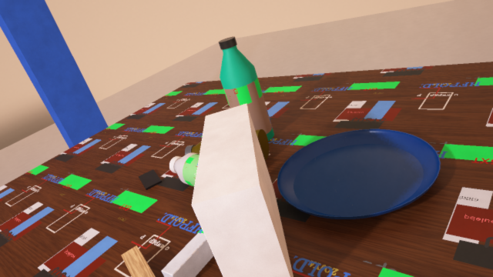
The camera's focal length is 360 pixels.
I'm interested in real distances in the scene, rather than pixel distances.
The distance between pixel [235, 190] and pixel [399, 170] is 27.5 centimetres.
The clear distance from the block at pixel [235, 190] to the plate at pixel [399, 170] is 0.8 centimetres.
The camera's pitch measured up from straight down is 66°.
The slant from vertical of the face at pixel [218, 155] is 90°.
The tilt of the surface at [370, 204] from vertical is 90°.
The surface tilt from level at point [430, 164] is 33°.
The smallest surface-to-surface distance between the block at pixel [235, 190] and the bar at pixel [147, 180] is 18.5 centimetres.
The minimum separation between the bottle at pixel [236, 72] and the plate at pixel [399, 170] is 11.3 centimetres.
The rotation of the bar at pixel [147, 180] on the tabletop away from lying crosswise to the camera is 62°.
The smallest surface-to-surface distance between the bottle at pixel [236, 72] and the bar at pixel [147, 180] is 16.5 centimetres.
